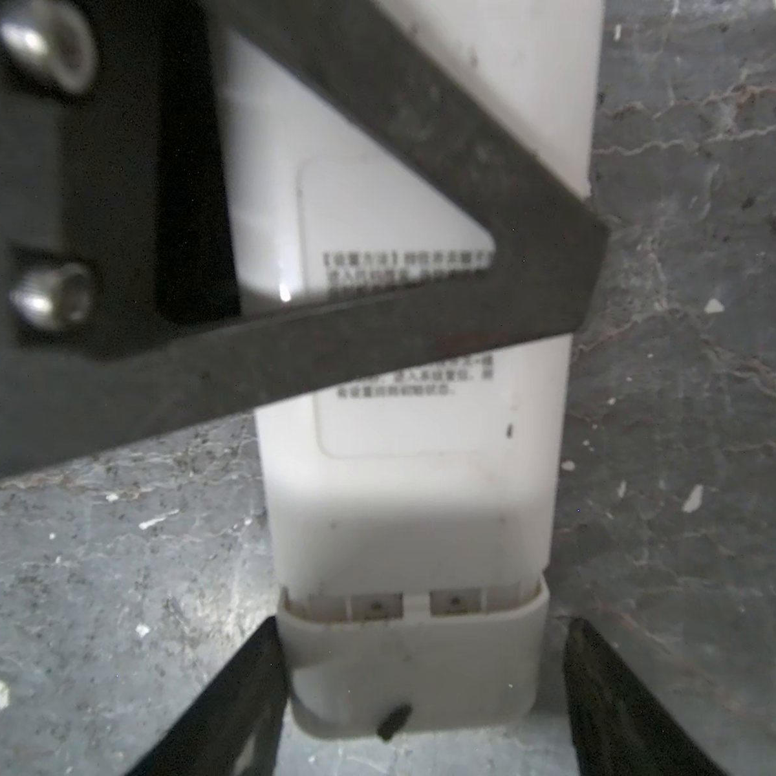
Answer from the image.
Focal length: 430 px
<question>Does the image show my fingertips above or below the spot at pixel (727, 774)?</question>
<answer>above</answer>
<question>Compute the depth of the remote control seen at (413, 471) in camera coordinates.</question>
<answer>7.4 centimetres</answer>
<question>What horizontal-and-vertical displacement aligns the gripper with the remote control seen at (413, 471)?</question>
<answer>left 0.2 centimetres, up 4.3 centimetres</answer>
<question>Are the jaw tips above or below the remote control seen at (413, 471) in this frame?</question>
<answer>below</answer>
